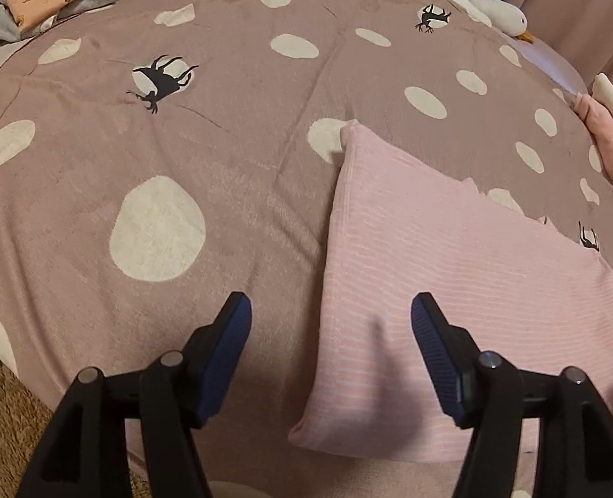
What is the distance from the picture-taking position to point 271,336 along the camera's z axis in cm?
16.9

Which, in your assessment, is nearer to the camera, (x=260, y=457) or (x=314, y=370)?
(x=260, y=457)

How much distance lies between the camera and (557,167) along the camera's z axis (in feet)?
1.33

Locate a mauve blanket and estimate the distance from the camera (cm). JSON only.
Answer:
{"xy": [182, 141], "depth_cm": 22.4}

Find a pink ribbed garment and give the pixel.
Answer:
(440, 293)

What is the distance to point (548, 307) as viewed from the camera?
0.23 m

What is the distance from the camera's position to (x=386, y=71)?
382 mm

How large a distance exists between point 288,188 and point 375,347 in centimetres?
13.2

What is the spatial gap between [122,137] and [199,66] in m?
0.14

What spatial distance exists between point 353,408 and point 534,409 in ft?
0.27

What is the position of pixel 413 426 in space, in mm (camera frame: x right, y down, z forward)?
(50, 89, 128)

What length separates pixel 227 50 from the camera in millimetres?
312

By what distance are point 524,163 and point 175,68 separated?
0.49m

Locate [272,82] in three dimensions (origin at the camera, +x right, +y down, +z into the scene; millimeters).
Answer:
(-40, -177, 296)

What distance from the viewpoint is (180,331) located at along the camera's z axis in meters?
0.16

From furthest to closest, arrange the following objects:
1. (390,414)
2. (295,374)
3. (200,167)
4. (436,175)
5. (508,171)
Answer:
(508,171)
(436,175)
(200,167)
(295,374)
(390,414)

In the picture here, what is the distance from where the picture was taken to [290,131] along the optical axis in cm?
26.2

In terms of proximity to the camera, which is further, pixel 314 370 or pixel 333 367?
pixel 314 370

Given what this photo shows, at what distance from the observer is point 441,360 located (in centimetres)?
8.4
